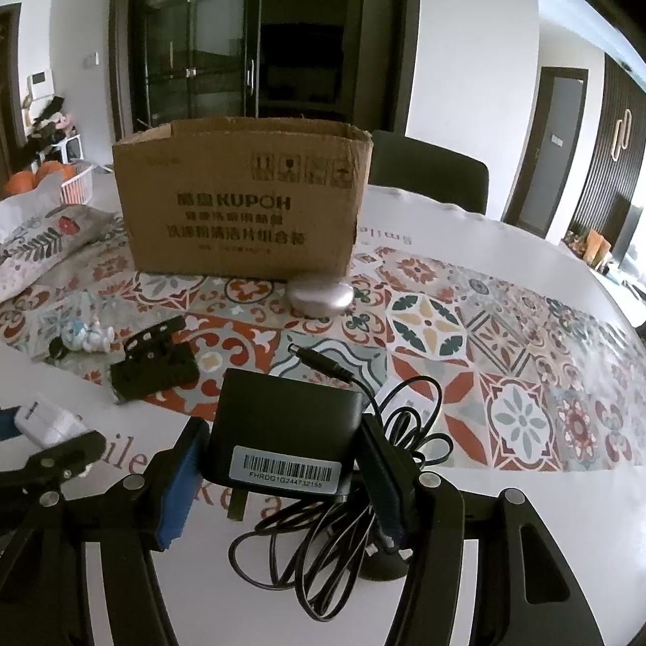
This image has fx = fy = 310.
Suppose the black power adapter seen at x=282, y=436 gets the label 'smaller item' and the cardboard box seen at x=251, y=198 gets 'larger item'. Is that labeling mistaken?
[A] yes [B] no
B
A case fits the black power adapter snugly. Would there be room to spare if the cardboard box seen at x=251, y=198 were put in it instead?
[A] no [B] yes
A
